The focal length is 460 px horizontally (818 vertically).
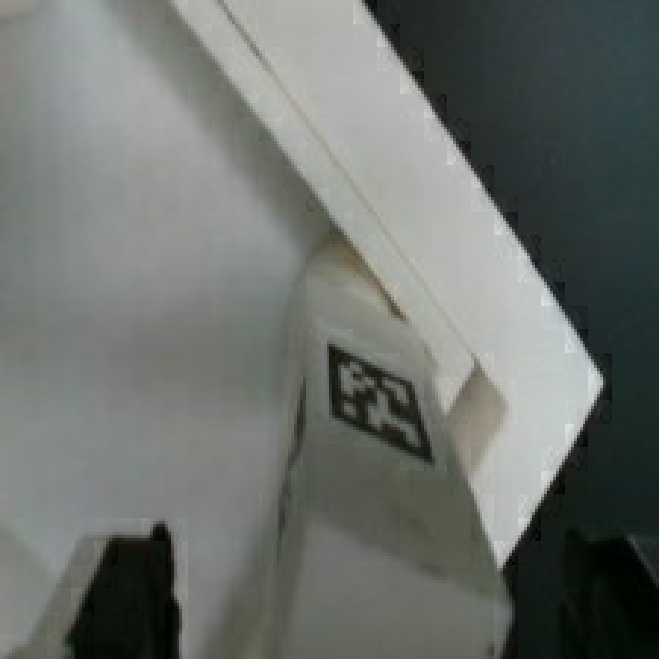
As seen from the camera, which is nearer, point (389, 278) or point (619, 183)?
point (389, 278)

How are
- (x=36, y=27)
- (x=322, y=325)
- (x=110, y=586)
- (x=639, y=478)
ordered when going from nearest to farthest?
(x=110, y=586), (x=322, y=325), (x=36, y=27), (x=639, y=478)

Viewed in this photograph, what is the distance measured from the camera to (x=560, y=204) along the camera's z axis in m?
0.153

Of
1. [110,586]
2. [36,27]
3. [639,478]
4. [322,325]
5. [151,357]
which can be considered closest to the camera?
[110,586]

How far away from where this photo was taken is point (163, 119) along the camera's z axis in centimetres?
13.9

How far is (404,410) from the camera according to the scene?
0.094 metres

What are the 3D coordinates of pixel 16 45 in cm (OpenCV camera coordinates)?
(-9.2, -4.5, 13.4)

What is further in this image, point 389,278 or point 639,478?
point 639,478

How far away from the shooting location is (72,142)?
139mm

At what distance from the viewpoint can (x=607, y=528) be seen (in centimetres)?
17.8

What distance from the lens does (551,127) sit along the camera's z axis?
0.486 ft

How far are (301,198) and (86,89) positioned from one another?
0.065 metres

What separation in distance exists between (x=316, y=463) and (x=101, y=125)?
105mm

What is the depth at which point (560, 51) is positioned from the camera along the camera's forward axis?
144mm

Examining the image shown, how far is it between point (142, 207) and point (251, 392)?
0.156 ft

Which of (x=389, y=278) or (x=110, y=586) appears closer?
(x=110, y=586)

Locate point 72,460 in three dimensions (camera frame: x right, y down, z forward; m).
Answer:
(-0.089, 0.026, 0.159)

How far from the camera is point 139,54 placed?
136 mm

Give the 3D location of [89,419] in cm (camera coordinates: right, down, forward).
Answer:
(-8.2, 1.8, 15.6)

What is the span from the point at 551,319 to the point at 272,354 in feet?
0.280

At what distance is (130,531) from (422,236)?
0.117 m

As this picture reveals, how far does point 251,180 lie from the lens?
0.472 ft

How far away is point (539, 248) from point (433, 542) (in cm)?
10.7
